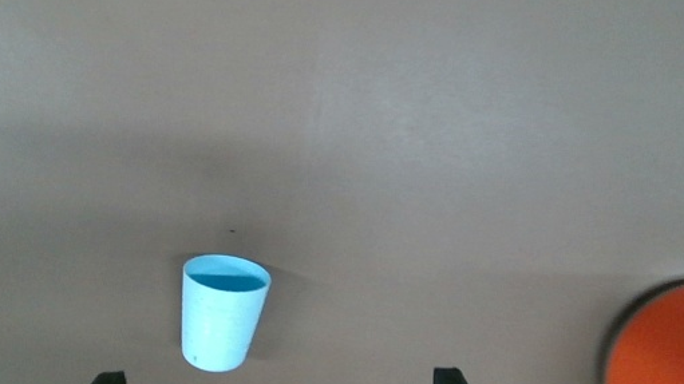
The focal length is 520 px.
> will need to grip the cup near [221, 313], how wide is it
0.066 meters
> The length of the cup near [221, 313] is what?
0.100 meters
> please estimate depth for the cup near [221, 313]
0.421 meters
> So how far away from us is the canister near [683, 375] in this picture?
0.393 meters
